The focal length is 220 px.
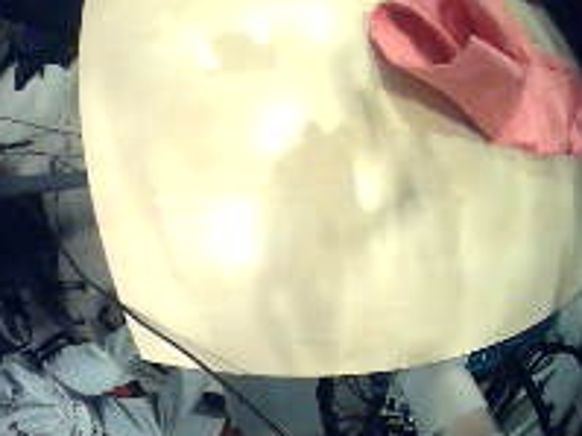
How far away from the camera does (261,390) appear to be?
42.0cm

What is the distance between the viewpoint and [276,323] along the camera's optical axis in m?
0.213

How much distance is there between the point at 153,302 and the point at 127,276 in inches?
1.90

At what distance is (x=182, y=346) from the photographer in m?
0.223

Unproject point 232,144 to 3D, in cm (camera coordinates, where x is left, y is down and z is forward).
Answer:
(5.0, -6.7, 18.9)

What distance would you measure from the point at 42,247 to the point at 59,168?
0.690m

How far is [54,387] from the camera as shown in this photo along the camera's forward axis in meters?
0.348

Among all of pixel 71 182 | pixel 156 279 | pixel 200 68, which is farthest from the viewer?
pixel 71 182

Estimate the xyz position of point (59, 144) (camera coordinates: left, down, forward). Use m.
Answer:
(1.459, -0.566, 0.895)

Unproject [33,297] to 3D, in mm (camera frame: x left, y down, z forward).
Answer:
(1916, 560, 830)

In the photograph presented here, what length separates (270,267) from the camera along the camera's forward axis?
0.204 meters

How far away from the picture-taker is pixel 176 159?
0.628 feet

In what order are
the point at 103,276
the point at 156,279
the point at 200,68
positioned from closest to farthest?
the point at 200,68, the point at 156,279, the point at 103,276

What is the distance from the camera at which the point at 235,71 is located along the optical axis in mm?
179

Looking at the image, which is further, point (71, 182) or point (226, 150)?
point (71, 182)

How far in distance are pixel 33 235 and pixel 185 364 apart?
1.866 m

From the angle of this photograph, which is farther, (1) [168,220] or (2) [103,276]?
(2) [103,276]

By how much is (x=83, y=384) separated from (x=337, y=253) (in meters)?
1.019

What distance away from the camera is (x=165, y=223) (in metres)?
0.201

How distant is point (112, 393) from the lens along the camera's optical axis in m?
0.539

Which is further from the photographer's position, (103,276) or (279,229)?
(103,276)

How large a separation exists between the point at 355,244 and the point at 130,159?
24.4 cm

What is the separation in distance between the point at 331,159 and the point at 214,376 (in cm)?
26.4
